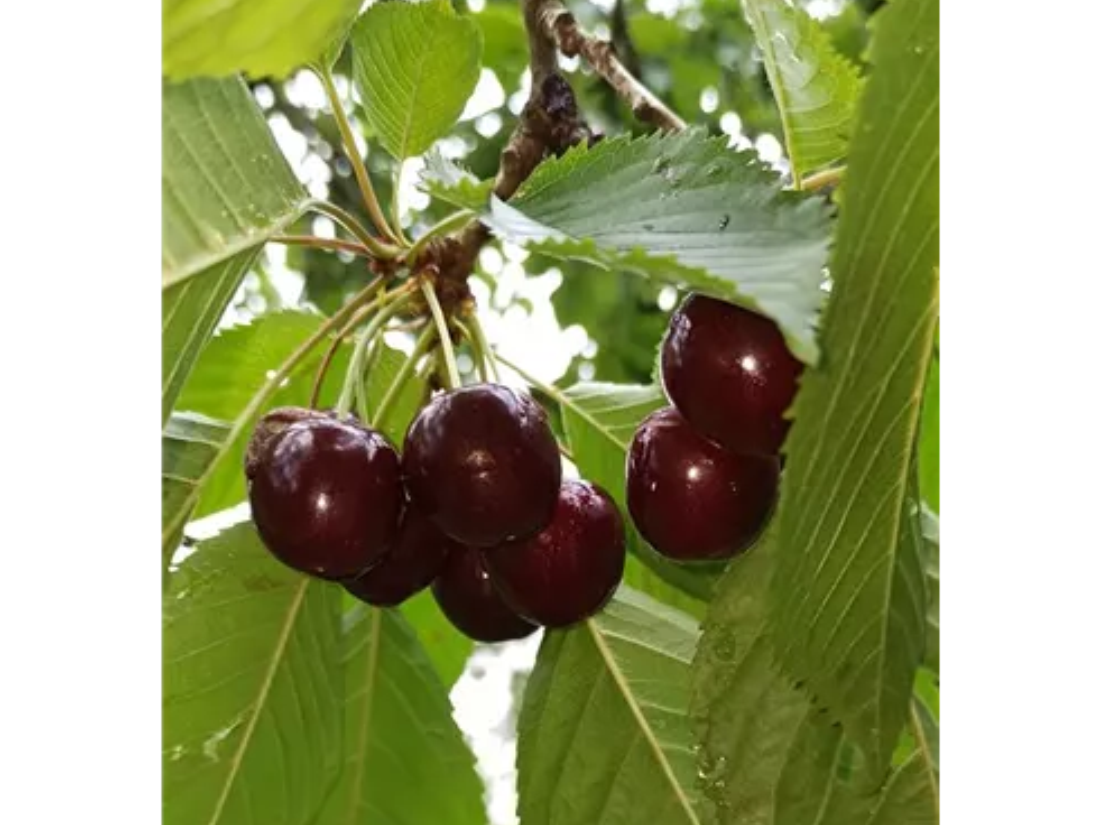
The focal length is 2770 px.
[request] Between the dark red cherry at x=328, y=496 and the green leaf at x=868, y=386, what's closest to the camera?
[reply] the green leaf
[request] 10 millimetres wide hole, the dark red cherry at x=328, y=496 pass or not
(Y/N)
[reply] N
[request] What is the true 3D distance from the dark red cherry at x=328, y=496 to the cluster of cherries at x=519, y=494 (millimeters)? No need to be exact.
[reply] 28 millimetres
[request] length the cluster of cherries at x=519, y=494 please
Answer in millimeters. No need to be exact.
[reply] 74 millimetres
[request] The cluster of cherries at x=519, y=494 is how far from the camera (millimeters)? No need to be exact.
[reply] 378 millimetres
